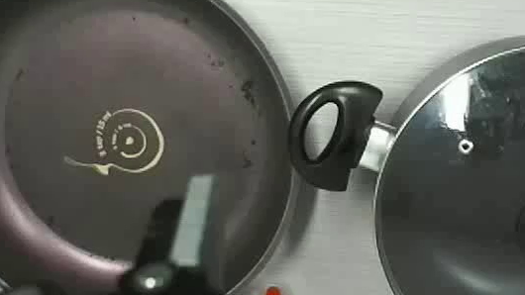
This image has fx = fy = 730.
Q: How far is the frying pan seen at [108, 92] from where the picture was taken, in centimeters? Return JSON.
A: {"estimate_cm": 63.0}
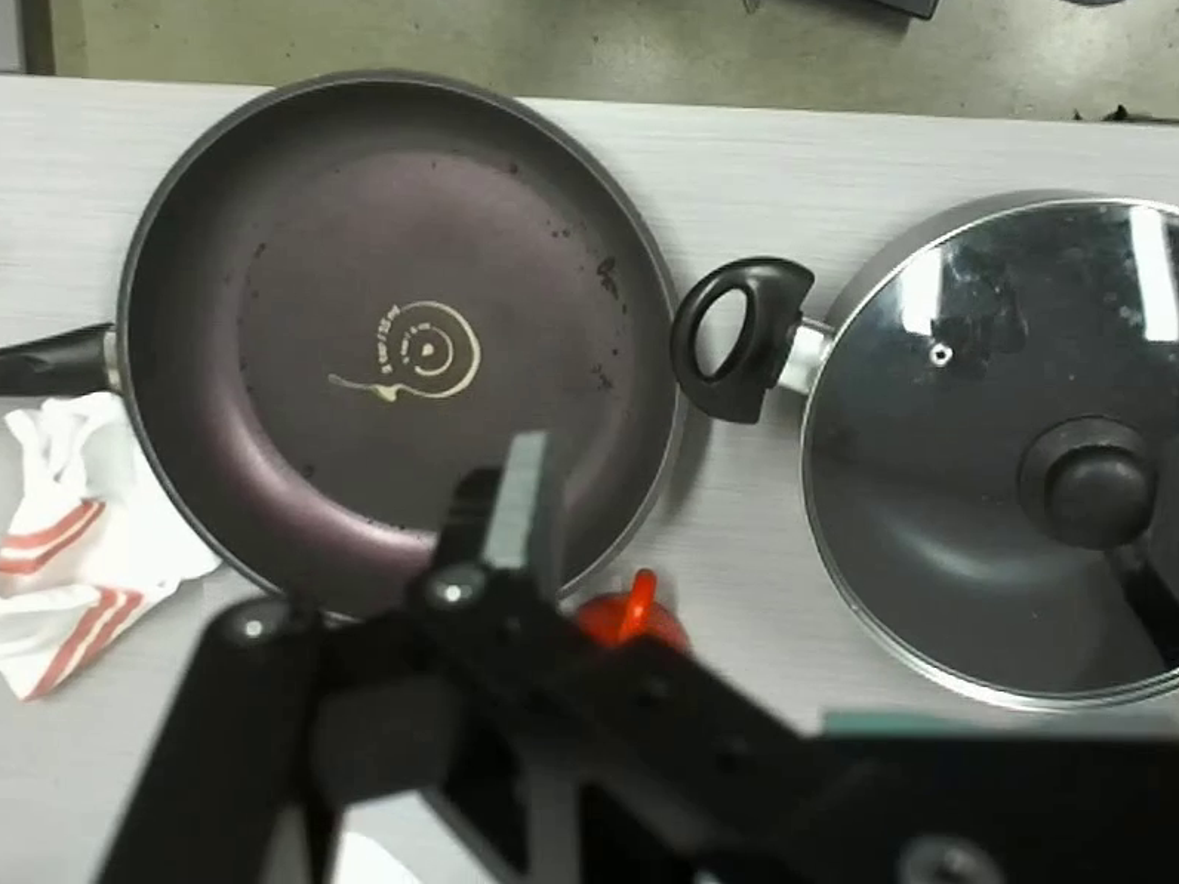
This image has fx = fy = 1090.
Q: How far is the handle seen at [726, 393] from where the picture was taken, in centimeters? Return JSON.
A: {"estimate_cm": 53.7}
